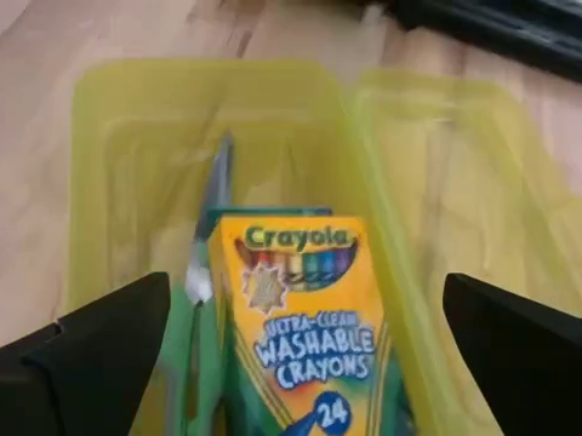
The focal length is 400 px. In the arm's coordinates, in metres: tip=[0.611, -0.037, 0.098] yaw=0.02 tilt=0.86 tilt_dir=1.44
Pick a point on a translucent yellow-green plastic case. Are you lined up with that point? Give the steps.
Translucent yellow-green plastic case: at (133, 145)
Spot straight below the gripper: (278, 326)
Error right in the image ≈ -0.075 m
Error up in the image ≈ 0.104 m
Image right, in the arm's axes = (cos(yaw), sin(yaw)) = (cos(0.02), sin(0.02)) = (1.000, 0.020)
Image up, in the arm's axes = (-sin(yaw), cos(yaw)) = (-0.020, 1.000)
Move = error right · image right + error up · image up = -0.075 · (1.000, 0.020) + 0.104 · (-0.020, 1.000) = (-0.077, 0.102) m
Target = tip + move = (0.611, -0.037) + (-0.077, 0.102) = (0.534, 0.065) m
Length of the move = √((-0.077)² + 0.102²) = 0.128 m
Lined up (within 0.02 m)? 0.128 ≥ 0.02, so no
